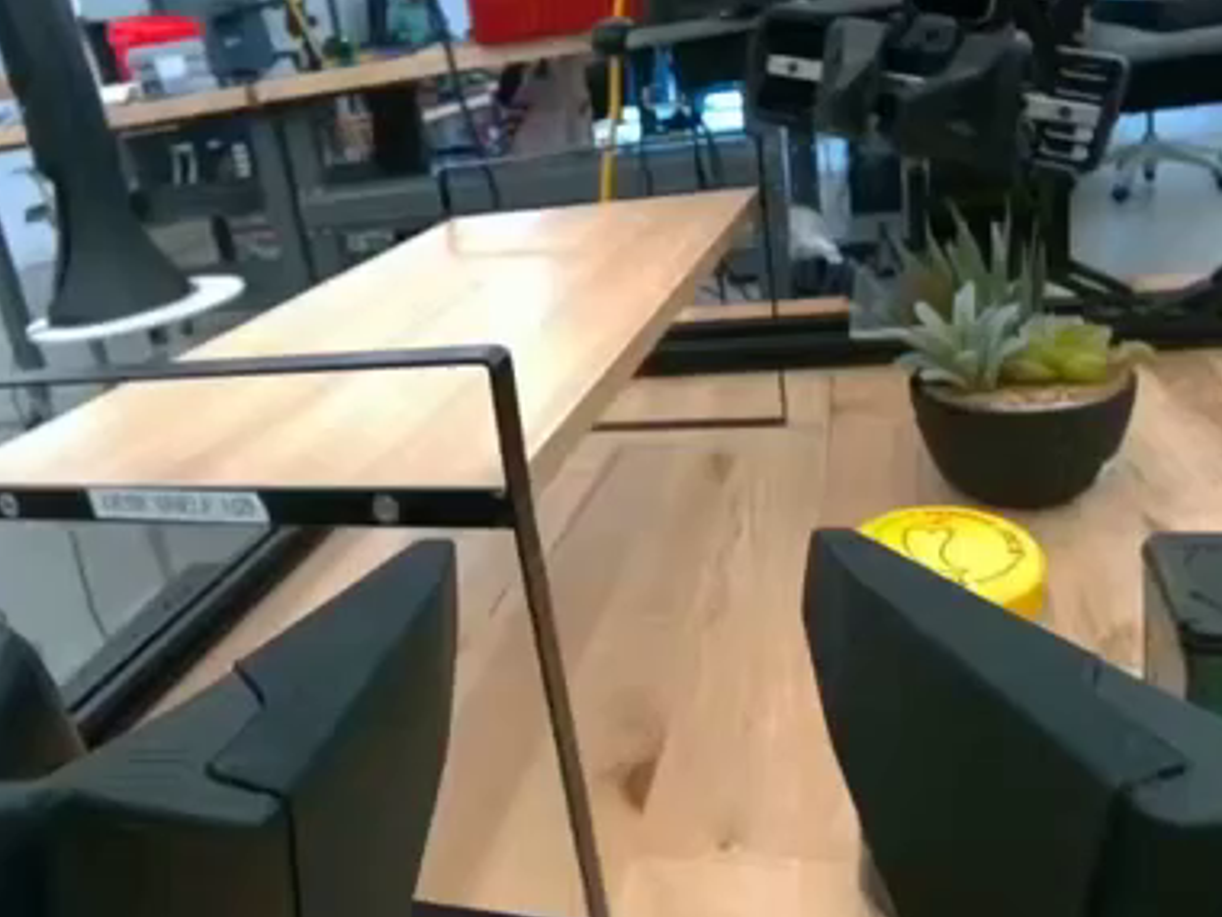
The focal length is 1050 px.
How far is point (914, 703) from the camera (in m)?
0.08
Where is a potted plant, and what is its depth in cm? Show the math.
Position in the image: (1024, 371)
Edge pixels: (898, 278), (1102, 464)
Size in the image = sqrt((1102 - 898)**2 + (464 - 278)**2) = 276 px
Real size ~ 12.8 cm
Depth = focal length * real size / size in the image = 1050 * 12.8 / 276 = 48.7 cm
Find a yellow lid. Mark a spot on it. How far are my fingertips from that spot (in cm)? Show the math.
Where the fingertips would meet: pixel (645, 583), depth ~ 11.0 cm
Yellow lid: pixel (959, 538), depth ~ 26.5 cm
Forward = object depth - fingertip depth = 26.5 - 11.0 = 15.5 cm
Right of the fingertips ~ 9.5 cm
Down from the fingertips ~ 1.6 cm
Total distance = sqrt(forward**2 + right**2 + down**2) = sqrt(15.5**2 + 9.5**2 + 1.6**2) = 18.2 cm
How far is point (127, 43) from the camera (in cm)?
333.0
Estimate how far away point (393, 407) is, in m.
0.32
